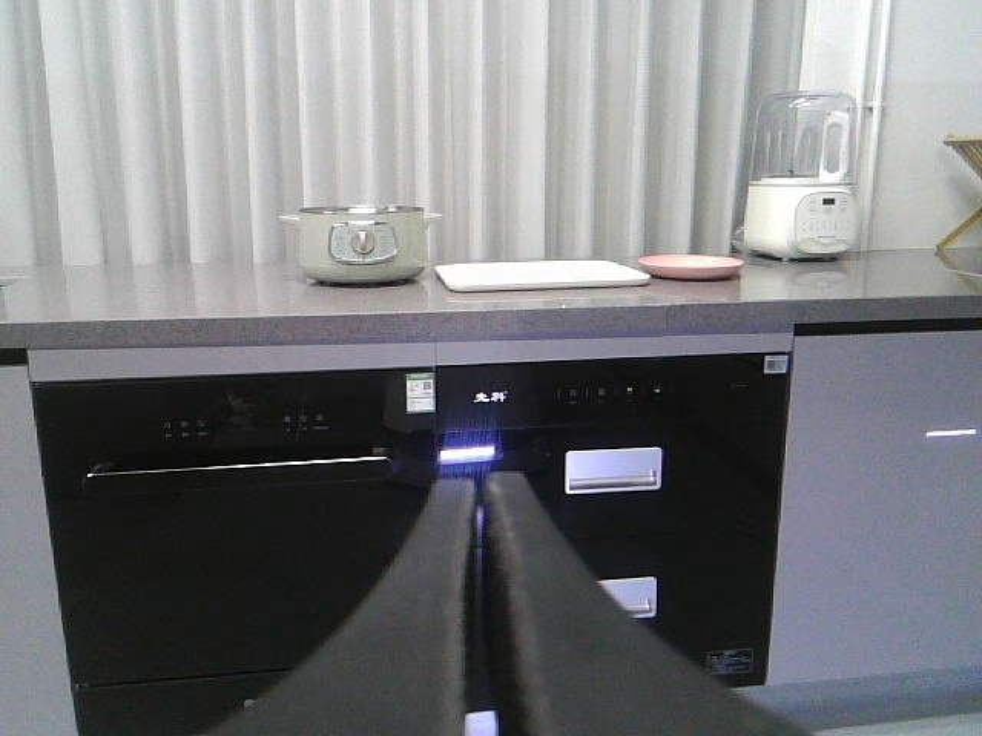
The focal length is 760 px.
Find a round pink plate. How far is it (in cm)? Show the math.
Pixel: (689, 266)
Edges: (642, 268), (741, 268)
Size in pixels = 741 − 642 = 99 px
Physical size ≈ 18.1 cm
Depth = focal length × physical size ÷ size in pixels = 760 × 18.1 ÷ 99 = 138.9 cm
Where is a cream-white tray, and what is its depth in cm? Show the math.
Pixel: (543, 275)
Edges: (438, 278), (646, 273)
Size in pixels = √((646 − 438)² + (278 − 273)²) = 208 px
Physical size ≈ 39.2 cm
Depth = focal length × physical size ÷ size in pixels = 760 × 39.2 ÷ 208 = 143.2 cm
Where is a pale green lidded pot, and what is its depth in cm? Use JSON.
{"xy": [359, 244], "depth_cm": 132.2}
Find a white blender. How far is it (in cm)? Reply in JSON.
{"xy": [800, 177], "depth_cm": 170.1}
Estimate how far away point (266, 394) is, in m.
1.16
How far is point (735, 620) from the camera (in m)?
1.35
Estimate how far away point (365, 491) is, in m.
1.21
